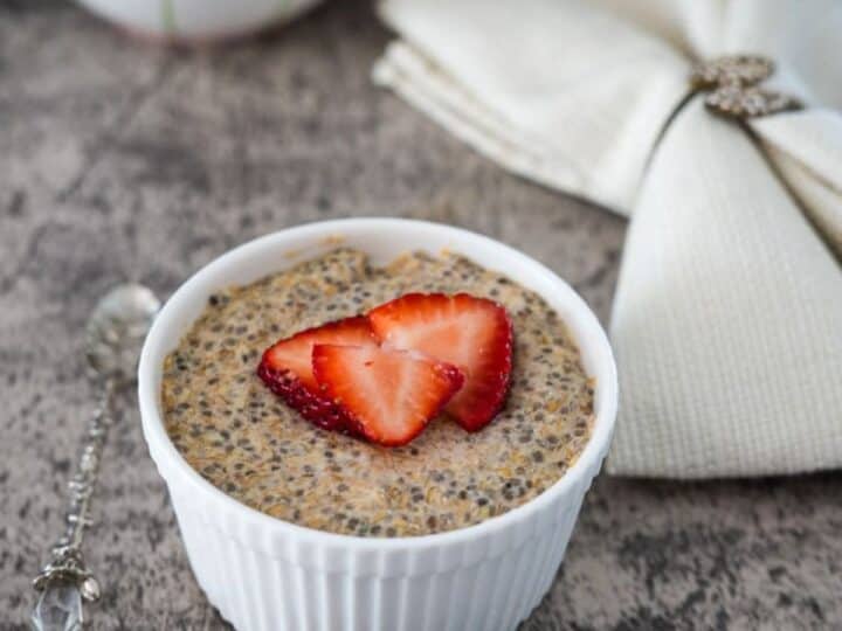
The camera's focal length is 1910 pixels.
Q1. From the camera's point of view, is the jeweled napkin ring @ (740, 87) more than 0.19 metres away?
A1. yep

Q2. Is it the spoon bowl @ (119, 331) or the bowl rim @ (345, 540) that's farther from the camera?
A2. Depth comparison of the spoon bowl @ (119, 331) and the bowl rim @ (345, 540): the farther is the spoon bowl.

